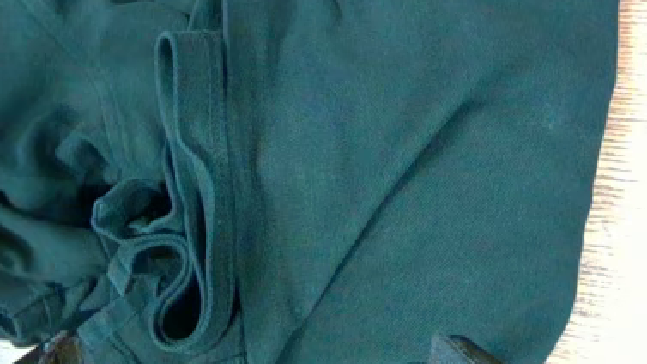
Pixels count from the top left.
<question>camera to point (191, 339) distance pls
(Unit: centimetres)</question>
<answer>20.0 centimetres</answer>
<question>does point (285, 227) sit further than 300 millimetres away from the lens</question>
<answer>no</answer>
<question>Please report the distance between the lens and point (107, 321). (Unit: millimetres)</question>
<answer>234 millimetres</answer>
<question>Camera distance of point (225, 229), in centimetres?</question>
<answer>20.3 centimetres</answer>
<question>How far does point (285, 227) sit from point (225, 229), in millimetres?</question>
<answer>23 millimetres</answer>
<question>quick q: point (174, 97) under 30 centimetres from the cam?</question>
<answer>yes</answer>
